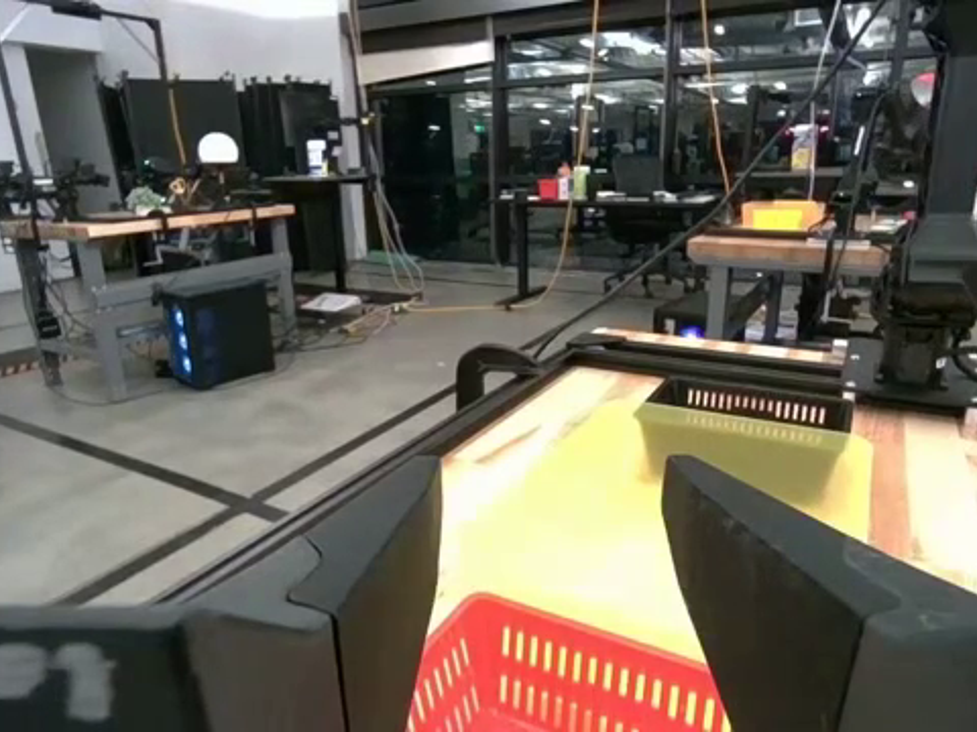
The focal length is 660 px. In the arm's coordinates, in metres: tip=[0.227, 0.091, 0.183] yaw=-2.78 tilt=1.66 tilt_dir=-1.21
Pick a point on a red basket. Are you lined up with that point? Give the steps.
Red basket: pixel (526, 672)
Going straight down, the gripper lands: below the image
Gap right in the image ≈ 0.001 m
Gap up in the image ≈ 0.143 m
Image right, in the arm's axes = (cos(yaw), sin(yaw)) = (cos(-2.78), sin(-2.78)) = (-0.935, -0.354)
Image up, in the arm's axes = (-sin(yaw), cos(yaw)) = (0.354, -0.935)
Move = gap right × image right + gap up × image up = 0.001 × (-0.935, -0.354) + 0.143 × (0.354, -0.935) = (0.050, -0.134) m
Goal = tip + move = (0.227, 0.091) + (0.050, -0.134) = (0.277, -0.043) m
Length of the move = √(0.050² + (-0.134)²) = 0.143 m
Lined up (within 0.02 m)? 0.143 ≥ 0.02, so no
